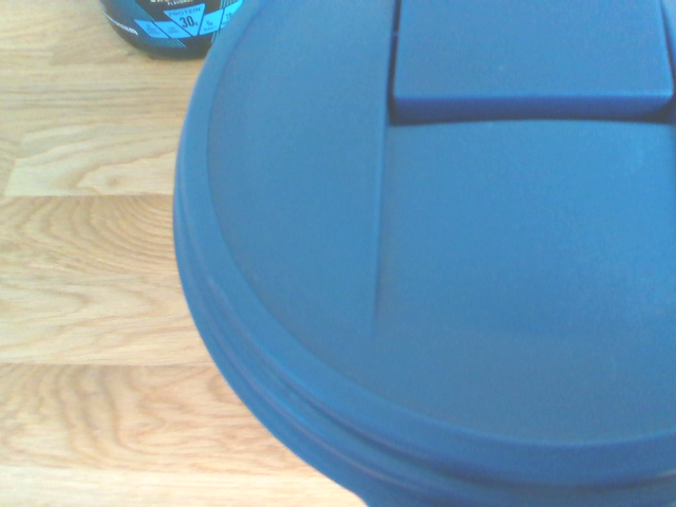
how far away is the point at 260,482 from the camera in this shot 11.3 in
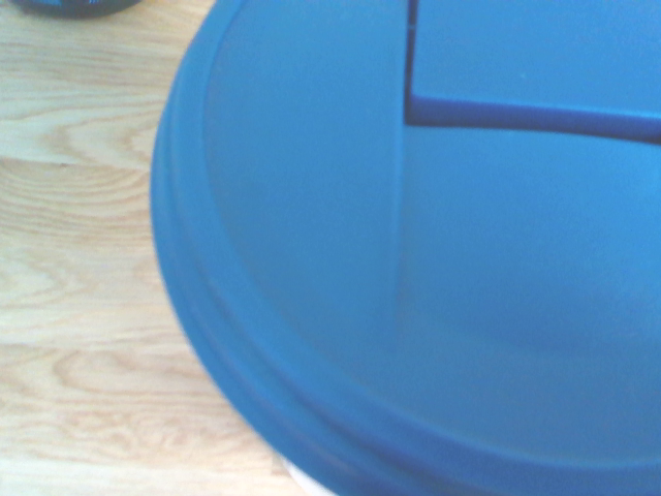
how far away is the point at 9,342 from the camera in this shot 11.6 in
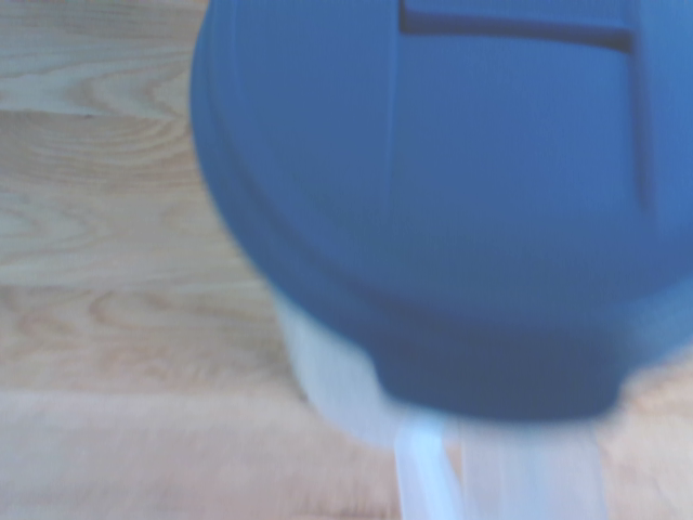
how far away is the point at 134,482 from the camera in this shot 11.5 in
